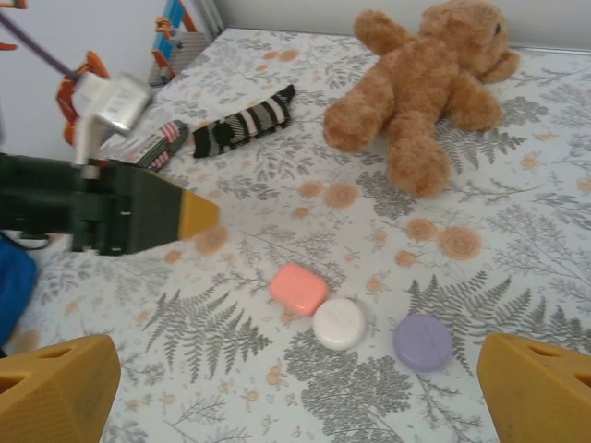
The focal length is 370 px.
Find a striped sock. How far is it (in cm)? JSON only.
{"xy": [223, 136], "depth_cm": 57.0}
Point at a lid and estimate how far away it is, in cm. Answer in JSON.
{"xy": [339, 320], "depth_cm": 34.0}
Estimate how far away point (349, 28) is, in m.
0.692
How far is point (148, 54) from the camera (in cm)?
77.8
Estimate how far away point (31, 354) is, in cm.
7.9
